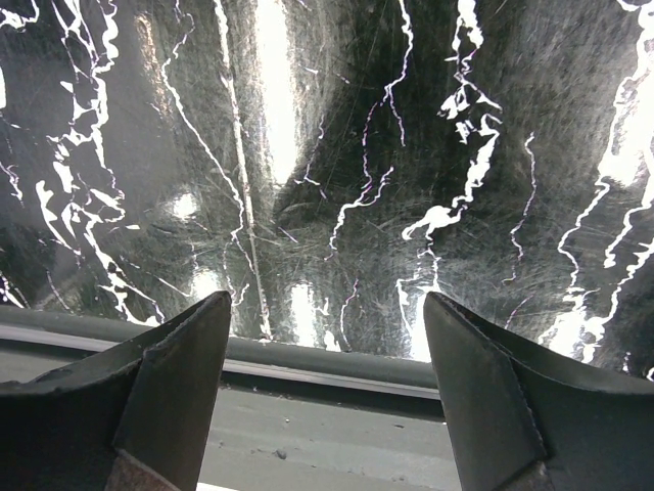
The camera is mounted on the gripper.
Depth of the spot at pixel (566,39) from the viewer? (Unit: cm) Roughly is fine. 11 centimeters
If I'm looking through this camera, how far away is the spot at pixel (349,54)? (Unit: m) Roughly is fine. 0.13 meters
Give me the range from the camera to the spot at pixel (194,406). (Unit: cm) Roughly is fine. 11 centimeters
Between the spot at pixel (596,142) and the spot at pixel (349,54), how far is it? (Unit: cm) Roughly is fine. 8 centimeters
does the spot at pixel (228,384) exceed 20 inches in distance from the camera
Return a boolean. False
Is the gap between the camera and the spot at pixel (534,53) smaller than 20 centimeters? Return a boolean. True
